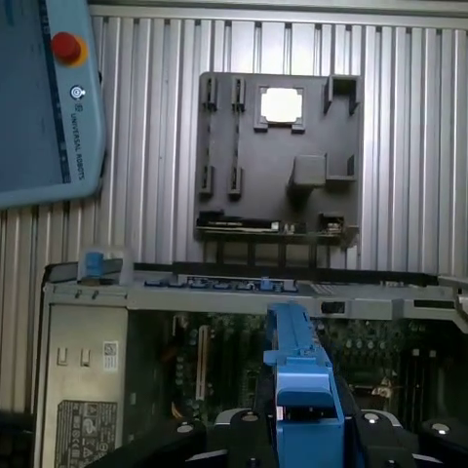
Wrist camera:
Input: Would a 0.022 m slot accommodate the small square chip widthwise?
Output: Nope
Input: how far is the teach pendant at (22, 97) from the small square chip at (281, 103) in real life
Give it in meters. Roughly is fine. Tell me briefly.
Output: About 0.31 m.
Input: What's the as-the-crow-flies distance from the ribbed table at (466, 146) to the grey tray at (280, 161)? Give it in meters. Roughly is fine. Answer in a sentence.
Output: That's roughly 0.25 m.
